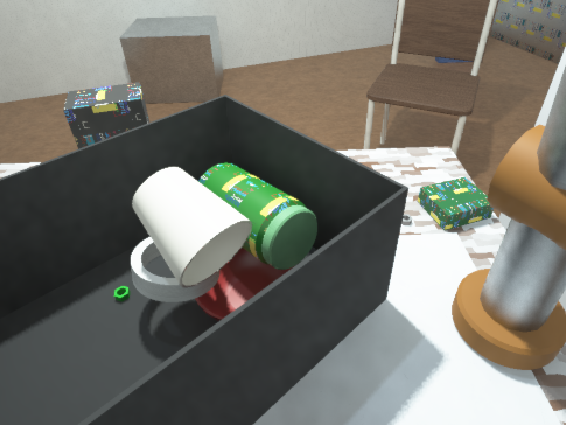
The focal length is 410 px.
dist the jar @ <268, 213> to the cup @ <189, 224> (metres) = 0.09
depth at the box @ <455, 203> (metres) = 0.59
spatial distance pixel <480, 178> to the box @ <455, 203> (metres) = 1.62
pixel <103, 265> depth (from camera) (metres) = 0.56
the cup @ <189, 224> distance from viewpoint (metres) = 0.38
depth at the jar @ <268, 213> (metres) = 0.44
